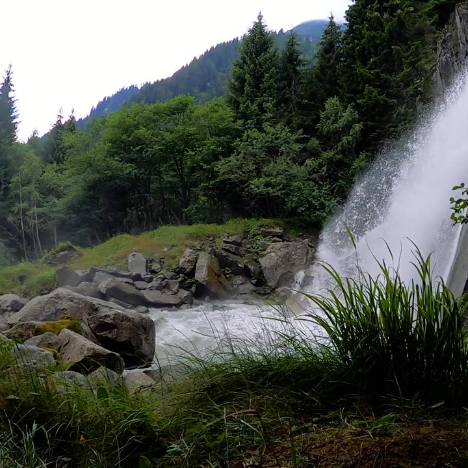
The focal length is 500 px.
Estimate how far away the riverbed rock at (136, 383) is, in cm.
475.8
